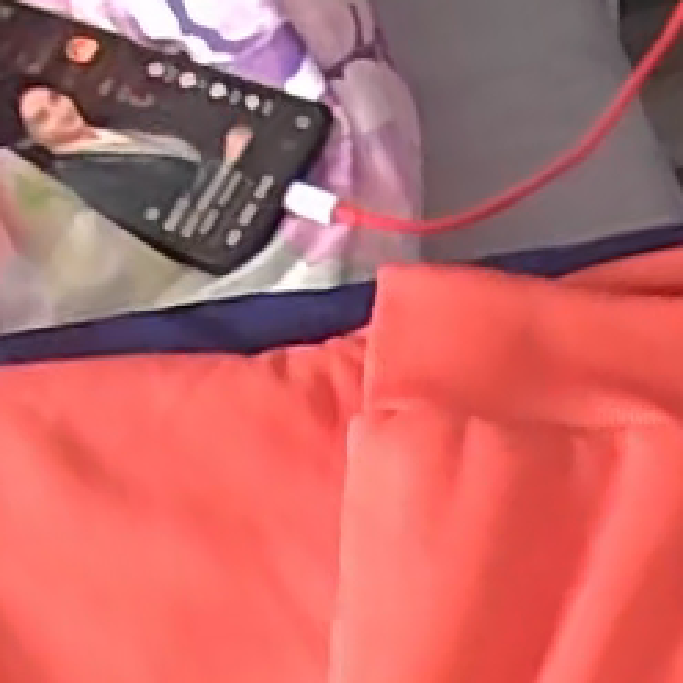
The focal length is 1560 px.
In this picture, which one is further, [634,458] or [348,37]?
[348,37]

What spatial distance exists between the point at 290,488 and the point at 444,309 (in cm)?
6.9

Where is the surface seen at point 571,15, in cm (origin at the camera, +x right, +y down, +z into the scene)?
(10.5, -14.9, 70.8)

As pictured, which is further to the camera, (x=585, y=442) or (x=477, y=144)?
(x=477, y=144)

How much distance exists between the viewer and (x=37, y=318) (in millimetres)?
543

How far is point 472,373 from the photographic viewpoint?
1.480 ft

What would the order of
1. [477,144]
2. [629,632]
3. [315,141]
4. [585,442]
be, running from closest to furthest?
[629,632] → [585,442] → [315,141] → [477,144]

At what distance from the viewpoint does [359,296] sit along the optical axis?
506 mm

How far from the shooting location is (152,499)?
455 millimetres

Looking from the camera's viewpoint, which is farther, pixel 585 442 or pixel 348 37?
pixel 348 37

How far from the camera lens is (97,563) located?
45.1 cm

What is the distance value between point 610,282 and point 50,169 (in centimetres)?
22.9

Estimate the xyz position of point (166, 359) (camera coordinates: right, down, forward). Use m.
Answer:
(-0.051, 0.005, 0.467)

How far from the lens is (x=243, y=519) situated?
1.501ft

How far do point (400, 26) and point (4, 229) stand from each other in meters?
0.219

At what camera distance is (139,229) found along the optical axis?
577mm

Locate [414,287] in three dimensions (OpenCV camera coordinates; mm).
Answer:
(22, -16, 465)

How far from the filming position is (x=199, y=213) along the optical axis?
57.9cm

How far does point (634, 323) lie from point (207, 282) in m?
0.173

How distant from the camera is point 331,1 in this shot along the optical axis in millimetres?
621

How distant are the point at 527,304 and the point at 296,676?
0.417 feet

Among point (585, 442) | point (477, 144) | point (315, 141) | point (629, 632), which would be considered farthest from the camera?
point (477, 144)

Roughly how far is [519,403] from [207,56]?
0.747 ft
